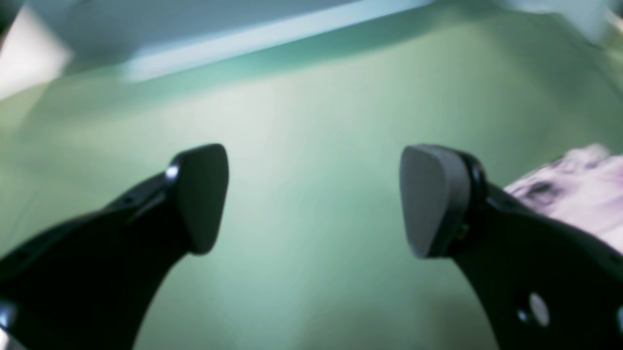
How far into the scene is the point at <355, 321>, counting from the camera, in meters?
0.237 m
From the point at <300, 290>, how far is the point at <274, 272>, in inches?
1.2 in
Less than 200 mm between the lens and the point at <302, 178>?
no
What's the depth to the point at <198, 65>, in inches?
16.7 in
